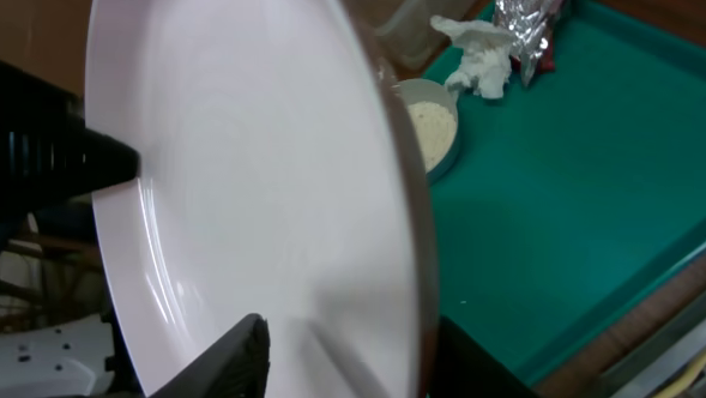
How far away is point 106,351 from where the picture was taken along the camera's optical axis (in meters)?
0.355

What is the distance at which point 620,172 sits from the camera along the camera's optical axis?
1.101 ft

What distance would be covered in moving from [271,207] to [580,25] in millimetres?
407

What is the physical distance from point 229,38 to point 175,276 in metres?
0.101

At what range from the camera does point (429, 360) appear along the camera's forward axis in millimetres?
76

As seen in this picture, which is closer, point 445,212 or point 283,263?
point 283,263

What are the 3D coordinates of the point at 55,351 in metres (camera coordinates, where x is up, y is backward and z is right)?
(-0.134, -0.335, -0.261)

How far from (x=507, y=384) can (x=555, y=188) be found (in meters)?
0.342

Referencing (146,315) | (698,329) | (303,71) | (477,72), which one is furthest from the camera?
(477,72)

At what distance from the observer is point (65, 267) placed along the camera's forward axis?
1.940 m

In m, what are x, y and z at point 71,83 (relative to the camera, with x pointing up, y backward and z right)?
(0.209, -0.683, -0.510)

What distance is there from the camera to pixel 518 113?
397 mm

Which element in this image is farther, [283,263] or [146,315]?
[146,315]

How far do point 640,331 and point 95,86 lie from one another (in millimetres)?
393

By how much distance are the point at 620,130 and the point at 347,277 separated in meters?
0.353

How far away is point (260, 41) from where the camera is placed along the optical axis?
11.2 cm

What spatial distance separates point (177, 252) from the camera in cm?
16.3

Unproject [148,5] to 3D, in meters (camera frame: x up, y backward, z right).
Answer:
(0.073, -0.143, -0.078)

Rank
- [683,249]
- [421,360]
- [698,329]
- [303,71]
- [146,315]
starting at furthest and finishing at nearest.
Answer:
[683,249] → [698,329] → [146,315] → [303,71] → [421,360]

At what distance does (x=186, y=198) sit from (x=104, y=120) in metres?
0.065

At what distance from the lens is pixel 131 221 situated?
0.602ft

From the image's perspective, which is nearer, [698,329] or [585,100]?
[698,329]

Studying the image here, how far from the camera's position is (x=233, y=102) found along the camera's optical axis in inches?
5.00
